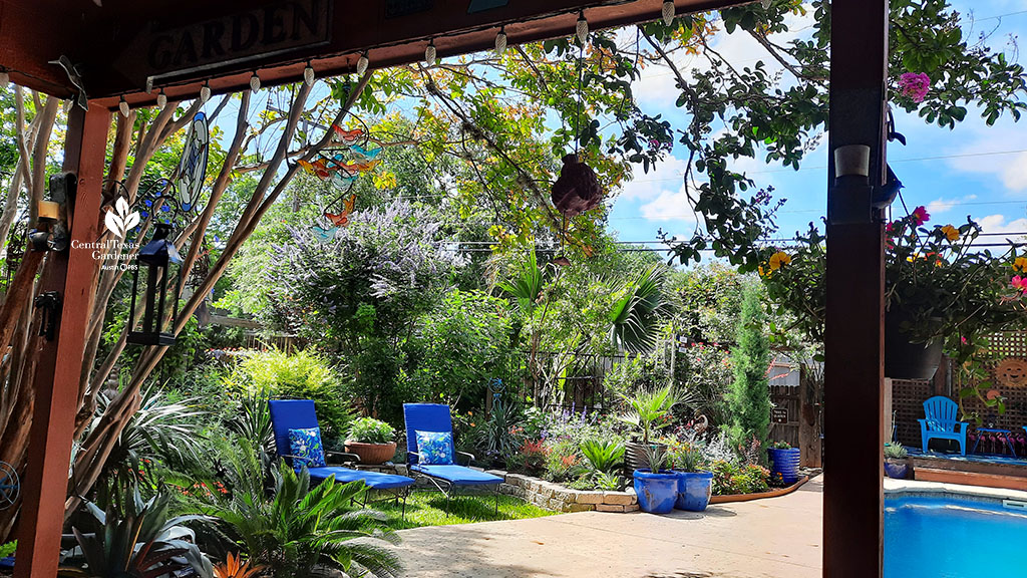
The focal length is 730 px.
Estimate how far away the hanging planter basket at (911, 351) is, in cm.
190.1
